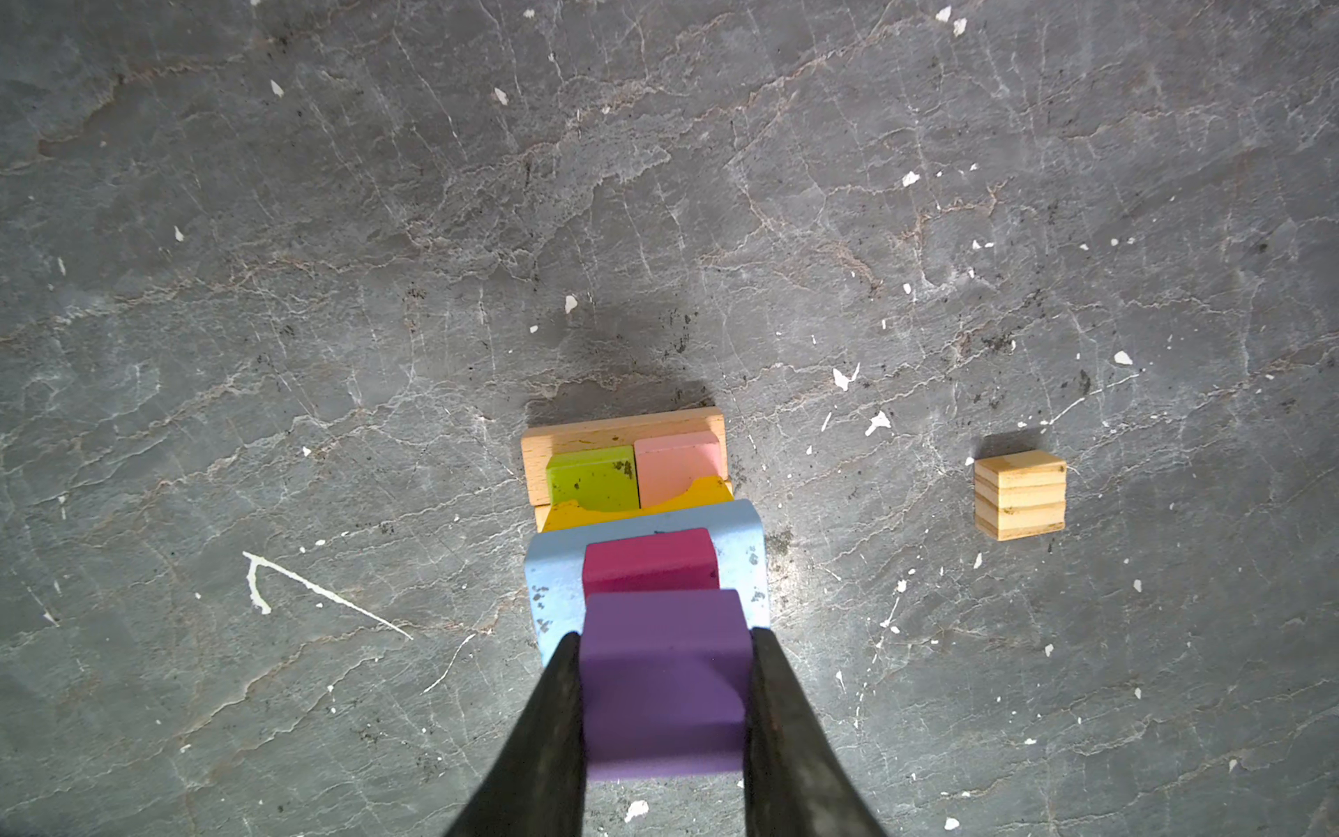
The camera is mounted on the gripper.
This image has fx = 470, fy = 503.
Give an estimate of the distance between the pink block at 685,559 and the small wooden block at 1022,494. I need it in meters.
Approx. 0.167 m
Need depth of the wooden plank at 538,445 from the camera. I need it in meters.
Approx. 0.170 m
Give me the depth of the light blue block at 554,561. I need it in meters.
Approx. 0.115 m
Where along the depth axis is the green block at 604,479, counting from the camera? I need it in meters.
Approx. 0.158 m
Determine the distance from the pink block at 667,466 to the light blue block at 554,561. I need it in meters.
Approx. 0.054 m
